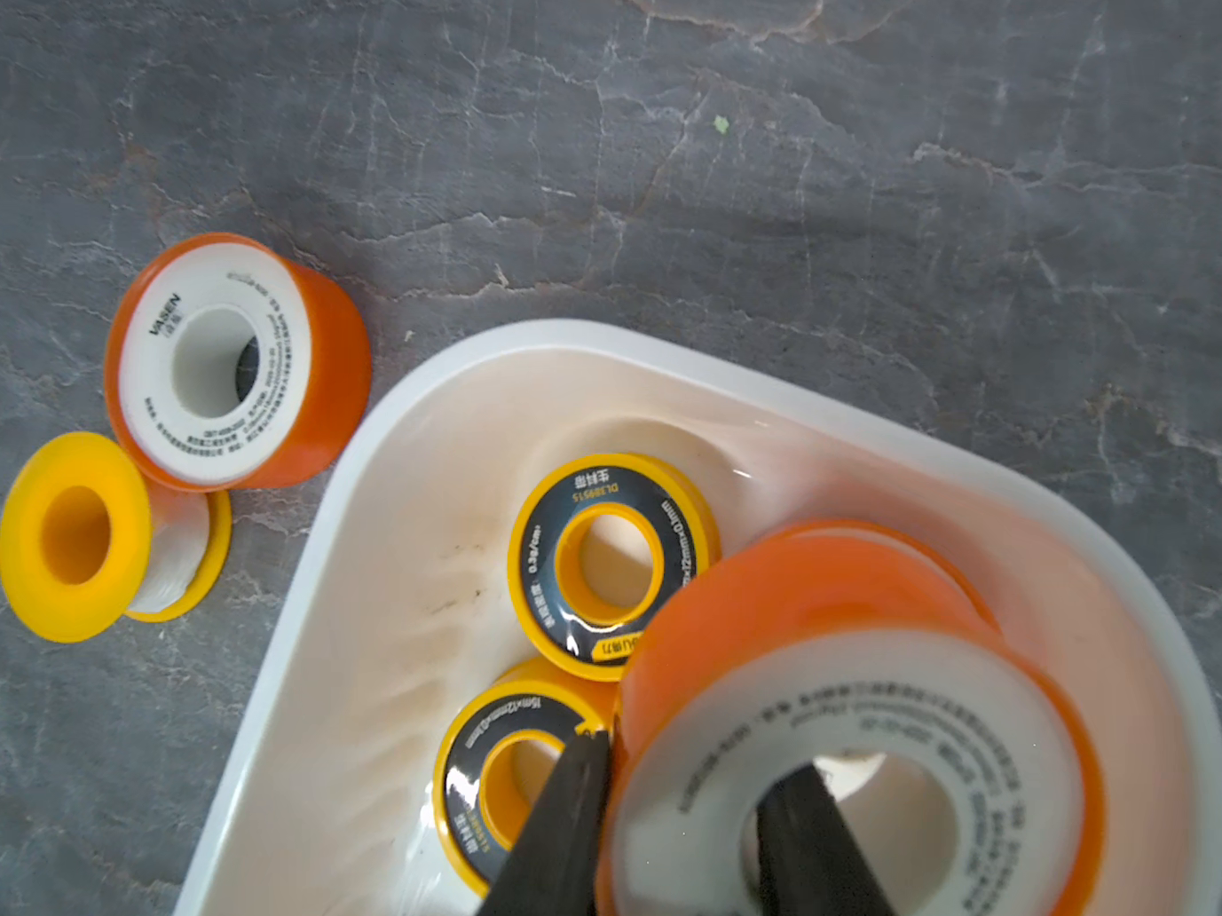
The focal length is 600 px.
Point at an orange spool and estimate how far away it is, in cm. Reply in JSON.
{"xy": [240, 363], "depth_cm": 19.9}
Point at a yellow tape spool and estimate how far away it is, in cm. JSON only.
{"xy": [74, 540], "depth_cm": 18.6}
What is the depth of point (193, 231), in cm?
20.8
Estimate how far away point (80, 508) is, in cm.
18.5
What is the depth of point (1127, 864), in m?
0.102
